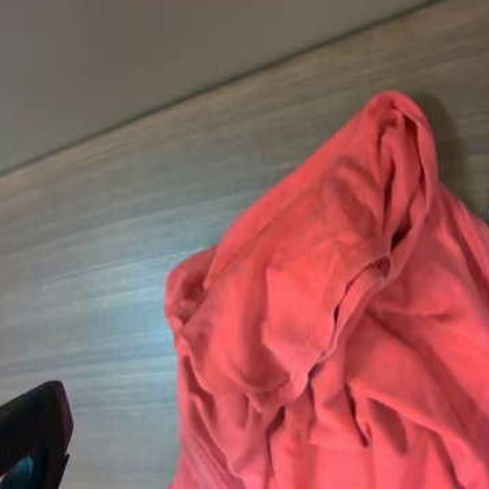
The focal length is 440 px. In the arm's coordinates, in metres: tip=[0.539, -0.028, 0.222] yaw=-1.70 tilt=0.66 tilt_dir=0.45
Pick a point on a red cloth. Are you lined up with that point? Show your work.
Red cloth: at (356, 337)
Going straight down, the gripper lands at: (418, 329)
Offset right in the picture ≈ -0.040 m
Offset up in the picture ≈ -0.006 m
Picture right, in the arm's axes = (cos(yaw), sin(yaw)) = (cos(-1.70), sin(-1.70)) = (-0.129, -0.992)
Picture up, in the arm's axes = (-sin(yaw), cos(yaw)) = (0.992, -0.129)
Move = offset right · picture right + offset up · picture up = -0.040 · (-0.129, -0.992) + (-0.006) · (0.992, -0.129) = (-0.001, 0.040) m
Goal = tip + move = (0.539, -0.028) + (-0.001, 0.040) = (0.538, 0.012) m
Distance to move = √((-0.001)² + 0.040²) = 0.040 m
Lined up (within 0.02 m)? 0.040 ≥ 0.02, so no
